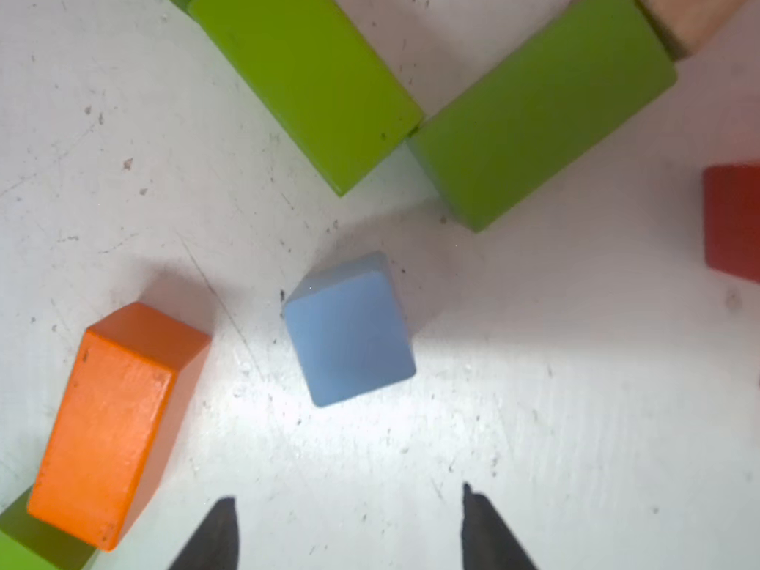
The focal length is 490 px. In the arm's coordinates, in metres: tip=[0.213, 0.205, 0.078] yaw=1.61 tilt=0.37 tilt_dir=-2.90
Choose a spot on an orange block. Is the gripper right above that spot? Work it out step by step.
Orange block: pixel (141, 355)
Going straight down, the gripper lands at: (377, 381)
Error right in the image ≈ -0.065 m
Error up in the image ≈ 0.016 m
Image right, in the arm's axes = (cos(yaw), sin(yaw)) = (cos(1.61), sin(1.61)) = (-0.039, 0.999)
Image up, in the arm's axes = (-sin(yaw), cos(yaw)) = (-0.999, -0.039)
Move = error right × image right + error up × image up = -0.065 × (-0.039, 0.999) + 0.016 × (-0.999, -0.039) = (-0.013, -0.066) m
Target = tip + move = (0.213, 0.205) + (-0.013, -0.066) = (0.200, 0.139) m
Length of the move = √((-0.013)² + (-0.066)²) = 0.067 m
Lined up (within 0.02 m)? 0.067 ≥ 0.02, so no
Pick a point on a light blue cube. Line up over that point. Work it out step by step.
Light blue cube: pixel (347, 327)
Going straight down, the gripper lands at: (377, 381)
Error right in the image ≈ -0.008 m
Error up in the image ≈ 0.024 m
Image right, in the arm's axes = (cos(yaw), sin(yaw)) = (cos(1.61), sin(1.61)) = (-0.039, 0.999)
Image up, in the arm's axes = (-sin(yaw), cos(yaw)) = (-0.999, -0.039)
Move = error right × image right + error up × image up = -0.008 × (-0.039, 0.999) + 0.024 × (-0.999, -0.039) = (-0.024, -0.009) m
Target = tip + move = (0.213, 0.205) + (-0.024, -0.009) = (0.189, 0.196) m
Length of the move = √((-0.024)² + (-0.009)²) = 0.026 m
Already lined up (within 0.02 m)? 0.026 ≥ 0.02, so no
